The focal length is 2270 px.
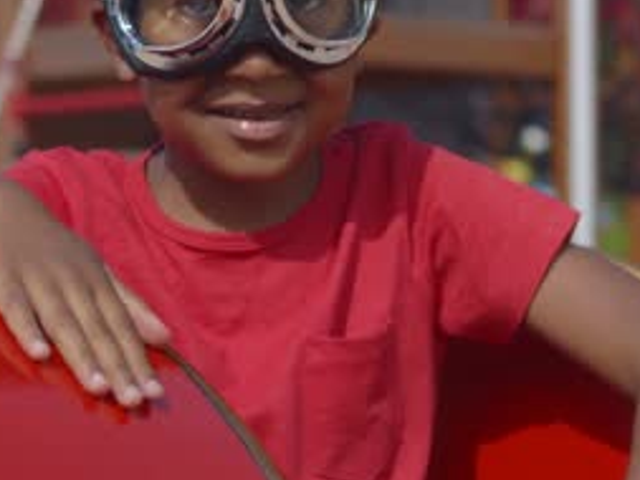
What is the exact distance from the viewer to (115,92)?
4614 millimetres

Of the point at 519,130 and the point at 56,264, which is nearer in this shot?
the point at 56,264

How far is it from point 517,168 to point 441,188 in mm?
5600

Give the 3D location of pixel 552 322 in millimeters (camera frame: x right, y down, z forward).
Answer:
(170, 60, 1676)

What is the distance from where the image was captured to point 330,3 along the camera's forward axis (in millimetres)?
1556

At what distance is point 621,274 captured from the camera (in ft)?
5.59

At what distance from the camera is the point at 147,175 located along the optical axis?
177 centimetres

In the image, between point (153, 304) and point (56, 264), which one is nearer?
point (56, 264)

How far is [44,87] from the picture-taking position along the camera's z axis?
15.7 ft

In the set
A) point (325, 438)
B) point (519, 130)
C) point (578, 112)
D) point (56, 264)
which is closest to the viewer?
point (56, 264)

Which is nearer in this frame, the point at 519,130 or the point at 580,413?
the point at 580,413

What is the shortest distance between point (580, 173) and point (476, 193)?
175cm

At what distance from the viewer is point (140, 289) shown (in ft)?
5.49

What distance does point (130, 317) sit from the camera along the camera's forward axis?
1.29 meters

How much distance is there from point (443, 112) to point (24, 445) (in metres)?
5.15

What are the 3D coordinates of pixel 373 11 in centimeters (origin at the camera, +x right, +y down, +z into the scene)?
(4, -16, 159)

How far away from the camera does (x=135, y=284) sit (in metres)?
1.67

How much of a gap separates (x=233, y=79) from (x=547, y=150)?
206 inches

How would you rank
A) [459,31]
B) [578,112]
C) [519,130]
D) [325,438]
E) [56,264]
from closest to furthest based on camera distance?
[56,264] < [325,438] < [578,112] < [459,31] < [519,130]

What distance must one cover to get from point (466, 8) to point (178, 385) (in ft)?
14.3

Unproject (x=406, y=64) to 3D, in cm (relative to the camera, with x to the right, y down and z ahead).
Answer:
(18, -36, 469)

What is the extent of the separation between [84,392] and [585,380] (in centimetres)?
65

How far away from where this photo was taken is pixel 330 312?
1.65 meters
